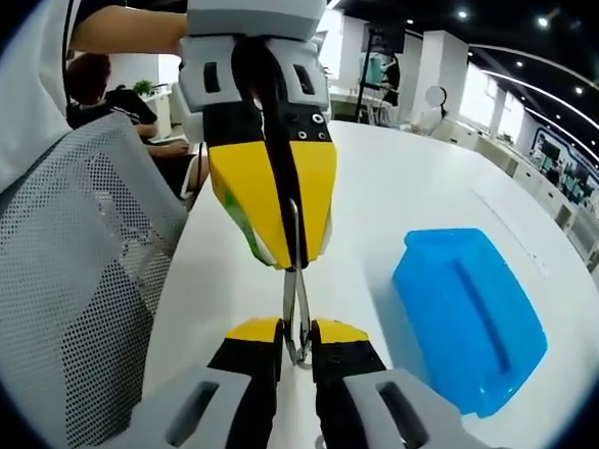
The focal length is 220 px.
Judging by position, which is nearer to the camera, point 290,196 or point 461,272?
point 290,196

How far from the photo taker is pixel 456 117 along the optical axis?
3.075 m

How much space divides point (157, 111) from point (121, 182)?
324.4 centimetres

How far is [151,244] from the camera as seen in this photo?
0.206 meters

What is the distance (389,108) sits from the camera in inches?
83.53

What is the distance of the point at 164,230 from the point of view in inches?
8.81

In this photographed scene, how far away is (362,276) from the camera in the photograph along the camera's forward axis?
0.652 ft

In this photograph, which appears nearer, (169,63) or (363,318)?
(363,318)

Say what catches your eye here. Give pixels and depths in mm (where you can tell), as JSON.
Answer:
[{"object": "grey mesh chair", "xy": [74, 280]}, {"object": "blue container", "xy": [471, 314], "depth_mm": 156}]

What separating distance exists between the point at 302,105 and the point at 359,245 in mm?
175

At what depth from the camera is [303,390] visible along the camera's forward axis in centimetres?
11.6

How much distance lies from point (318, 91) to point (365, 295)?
16.6cm

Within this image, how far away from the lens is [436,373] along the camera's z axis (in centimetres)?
11.0

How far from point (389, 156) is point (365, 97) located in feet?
6.349

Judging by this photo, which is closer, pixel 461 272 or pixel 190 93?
pixel 190 93

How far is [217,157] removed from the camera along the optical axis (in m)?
0.069

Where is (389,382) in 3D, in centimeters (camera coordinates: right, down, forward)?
(2.8, 5.0, 5.0)

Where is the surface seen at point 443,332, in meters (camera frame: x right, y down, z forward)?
(0.103, 0.078, 0.116)
